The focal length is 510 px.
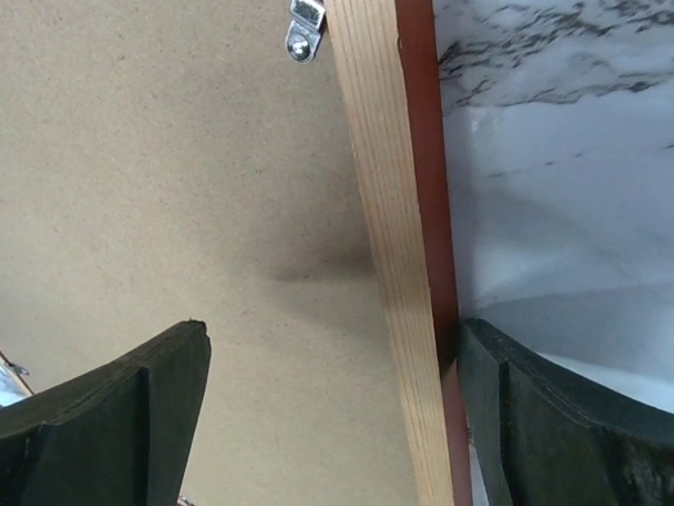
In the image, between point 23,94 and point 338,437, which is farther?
point 338,437

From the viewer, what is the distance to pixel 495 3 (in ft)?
0.319

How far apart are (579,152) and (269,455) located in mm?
208

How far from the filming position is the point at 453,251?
0.136 meters

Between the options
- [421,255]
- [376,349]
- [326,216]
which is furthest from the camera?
[376,349]

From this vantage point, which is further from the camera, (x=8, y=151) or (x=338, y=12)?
(x=8, y=151)

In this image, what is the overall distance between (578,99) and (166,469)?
4.67 inches

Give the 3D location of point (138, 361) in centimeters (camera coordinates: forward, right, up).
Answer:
(10.8, -4.3, -2.3)

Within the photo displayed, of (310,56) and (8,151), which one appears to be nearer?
(310,56)

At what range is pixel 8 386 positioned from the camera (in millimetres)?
475

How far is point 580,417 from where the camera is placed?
73 millimetres

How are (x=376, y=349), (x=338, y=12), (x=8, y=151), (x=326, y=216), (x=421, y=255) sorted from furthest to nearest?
(x=8, y=151) → (x=376, y=349) → (x=326, y=216) → (x=421, y=255) → (x=338, y=12)

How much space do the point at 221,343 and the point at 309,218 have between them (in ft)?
0.285

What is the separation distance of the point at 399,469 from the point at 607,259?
0.128 m

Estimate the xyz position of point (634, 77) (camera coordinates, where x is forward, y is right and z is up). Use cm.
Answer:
(9.3, 5.6, 3.3)

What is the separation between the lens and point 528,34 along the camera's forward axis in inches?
3.83

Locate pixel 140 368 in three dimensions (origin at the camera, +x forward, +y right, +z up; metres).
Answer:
(0.103, -0.040, -0.024)

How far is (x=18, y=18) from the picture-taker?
0.158m

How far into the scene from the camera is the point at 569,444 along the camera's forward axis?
0.238ft

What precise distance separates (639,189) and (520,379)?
0.048m

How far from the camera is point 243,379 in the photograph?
0.217 m

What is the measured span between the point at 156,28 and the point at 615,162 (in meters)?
0.117

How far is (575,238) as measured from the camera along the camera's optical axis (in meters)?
0.117
